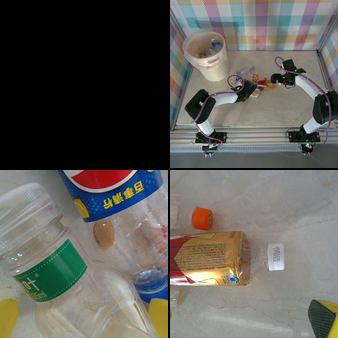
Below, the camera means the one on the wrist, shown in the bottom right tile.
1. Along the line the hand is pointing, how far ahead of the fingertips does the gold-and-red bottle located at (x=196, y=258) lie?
68 millimeters
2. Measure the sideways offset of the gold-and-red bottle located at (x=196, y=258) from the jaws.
47 millimeters left
